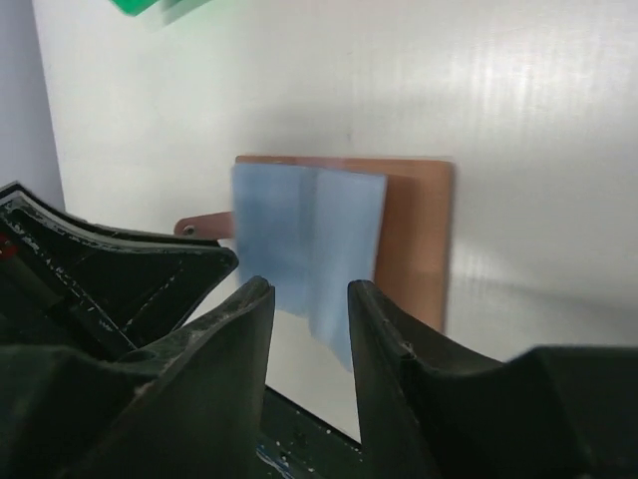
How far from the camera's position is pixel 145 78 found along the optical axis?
355 millimetres

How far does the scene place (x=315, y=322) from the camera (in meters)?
0.249

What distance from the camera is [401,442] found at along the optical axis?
0.064 m

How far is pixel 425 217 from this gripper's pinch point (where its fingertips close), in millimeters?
70

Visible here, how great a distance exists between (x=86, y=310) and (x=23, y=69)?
2.059 feet

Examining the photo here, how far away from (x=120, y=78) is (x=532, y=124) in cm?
38.9

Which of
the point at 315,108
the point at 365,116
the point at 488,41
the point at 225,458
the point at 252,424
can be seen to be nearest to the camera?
the point at 225,458

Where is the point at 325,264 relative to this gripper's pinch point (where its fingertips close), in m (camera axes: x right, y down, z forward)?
(0.008, -0.002, 0.083)

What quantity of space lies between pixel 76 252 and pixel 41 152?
1.965 ft

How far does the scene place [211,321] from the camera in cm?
9.6

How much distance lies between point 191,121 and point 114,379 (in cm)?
30.4

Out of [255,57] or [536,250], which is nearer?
[536,250]

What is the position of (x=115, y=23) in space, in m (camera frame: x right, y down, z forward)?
(-0.196, -0.207, 0.377)

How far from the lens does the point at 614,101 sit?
0.432 feet

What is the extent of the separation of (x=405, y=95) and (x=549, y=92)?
61 millimetres

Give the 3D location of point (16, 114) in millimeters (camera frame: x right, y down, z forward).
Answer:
(-477, -194, 615)

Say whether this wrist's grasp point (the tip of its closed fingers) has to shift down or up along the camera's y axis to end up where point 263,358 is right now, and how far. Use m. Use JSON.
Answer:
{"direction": "down", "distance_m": 0.020}

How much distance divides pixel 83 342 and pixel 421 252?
0.168 m

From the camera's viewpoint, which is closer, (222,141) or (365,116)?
(365,116)

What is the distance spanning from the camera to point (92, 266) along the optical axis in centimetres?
18.8

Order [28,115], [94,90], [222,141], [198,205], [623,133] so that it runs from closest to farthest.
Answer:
1. [623,133]
2. [222,141]
3. [198,205]
4. [94,90]
5. [28,115]

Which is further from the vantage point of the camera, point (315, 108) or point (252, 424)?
point (315, 108)

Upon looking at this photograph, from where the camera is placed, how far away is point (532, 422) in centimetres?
3.2

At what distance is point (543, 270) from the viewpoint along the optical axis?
0.156 m

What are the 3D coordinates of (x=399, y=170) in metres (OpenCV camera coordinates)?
(0.040, -0.032, 0.191)

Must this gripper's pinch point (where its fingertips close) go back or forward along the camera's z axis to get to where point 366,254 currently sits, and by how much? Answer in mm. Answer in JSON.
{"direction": "forward", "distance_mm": 61}

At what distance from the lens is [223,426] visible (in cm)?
7.2
